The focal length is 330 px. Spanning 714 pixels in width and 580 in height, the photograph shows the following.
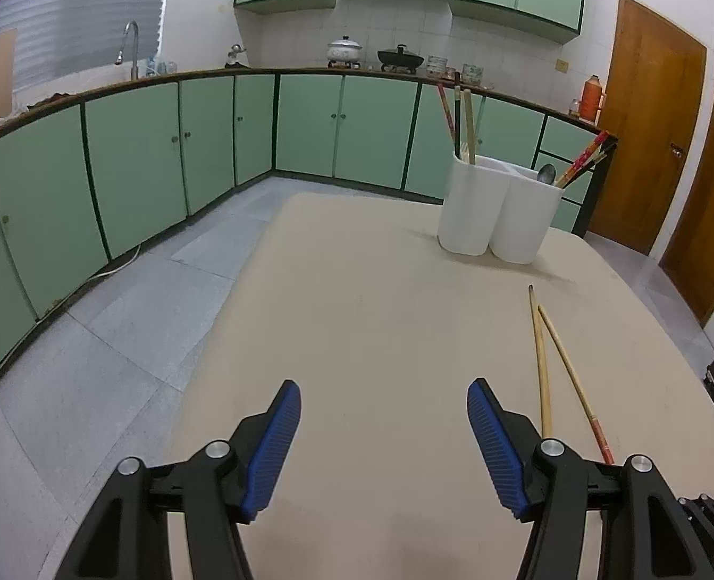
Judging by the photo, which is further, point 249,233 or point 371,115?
point 371,115

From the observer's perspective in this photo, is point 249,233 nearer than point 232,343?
No

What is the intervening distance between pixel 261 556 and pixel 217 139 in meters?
1.82

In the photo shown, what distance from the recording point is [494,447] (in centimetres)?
8.2

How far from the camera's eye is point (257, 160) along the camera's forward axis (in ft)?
6.42

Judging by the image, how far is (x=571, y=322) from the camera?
0.32 meters

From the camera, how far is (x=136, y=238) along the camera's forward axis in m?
1.22

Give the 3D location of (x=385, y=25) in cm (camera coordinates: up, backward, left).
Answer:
(194.1, -180.7, -15.7)

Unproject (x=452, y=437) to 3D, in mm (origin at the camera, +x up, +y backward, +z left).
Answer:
(-101, -202, -64)

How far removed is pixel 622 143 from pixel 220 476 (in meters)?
2.77

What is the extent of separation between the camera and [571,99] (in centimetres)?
164.7

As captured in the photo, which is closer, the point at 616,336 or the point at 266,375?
the point at 266,375

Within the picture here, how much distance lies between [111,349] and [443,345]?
3.435ft

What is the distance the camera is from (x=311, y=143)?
6.502 ft

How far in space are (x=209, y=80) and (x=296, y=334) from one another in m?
1.64

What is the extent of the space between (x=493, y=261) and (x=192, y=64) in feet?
7.46

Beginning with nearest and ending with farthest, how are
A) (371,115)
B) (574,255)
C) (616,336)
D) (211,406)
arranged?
(211,406)
(616,336)
(574,255)
(371,115)

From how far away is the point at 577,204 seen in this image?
1591mm

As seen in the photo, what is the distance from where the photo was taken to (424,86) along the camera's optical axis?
5.117 feet

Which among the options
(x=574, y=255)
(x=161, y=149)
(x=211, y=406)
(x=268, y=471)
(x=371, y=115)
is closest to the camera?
(x=268, y=471)

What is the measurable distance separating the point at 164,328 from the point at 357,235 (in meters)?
0.84

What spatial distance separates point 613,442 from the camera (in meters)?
0.19

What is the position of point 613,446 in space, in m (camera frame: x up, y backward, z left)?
(-0.130, -0.184, -0.210)
